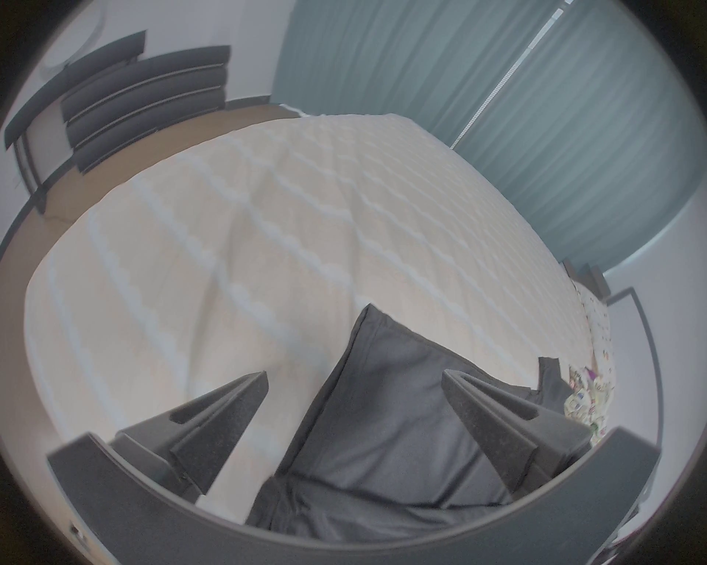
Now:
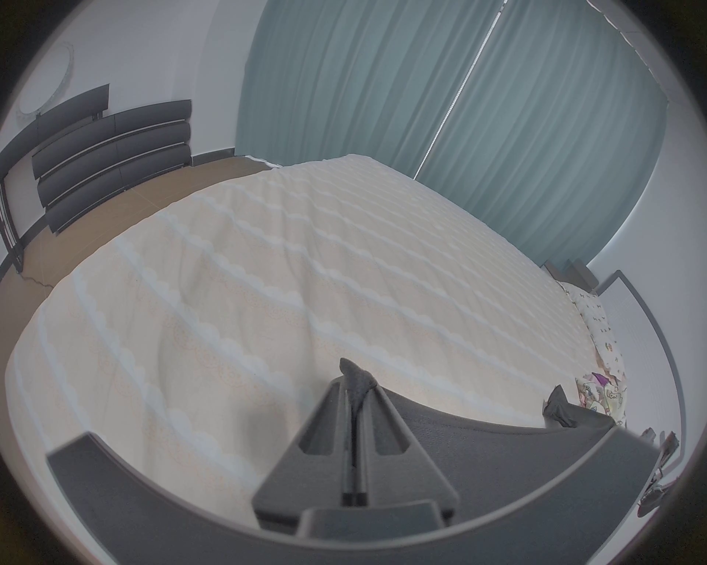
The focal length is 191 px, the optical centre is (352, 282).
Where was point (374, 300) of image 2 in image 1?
[408, 233]
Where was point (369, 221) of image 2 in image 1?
[407, 173]
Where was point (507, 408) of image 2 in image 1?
[506, 354]
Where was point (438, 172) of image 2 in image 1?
[475, 146]
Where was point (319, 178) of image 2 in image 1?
[363, 130]
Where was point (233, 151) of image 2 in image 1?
[268, 99]
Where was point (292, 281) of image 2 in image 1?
[344, 203]
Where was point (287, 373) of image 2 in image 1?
[339, 266]
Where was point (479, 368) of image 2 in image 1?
[488, 312]
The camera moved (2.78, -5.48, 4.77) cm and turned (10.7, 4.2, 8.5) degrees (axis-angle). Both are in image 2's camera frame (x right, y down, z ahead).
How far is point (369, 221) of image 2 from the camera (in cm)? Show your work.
Match in image 1: (407, 173)
Lens distortion: too large to triangulate
Estimated depth ≈ 39.2 cm
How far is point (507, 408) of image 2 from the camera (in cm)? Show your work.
Match in image 1: (506, 354)
Lens distortion: too large to triangulate
Estimated depth ≈ 19.6 cm
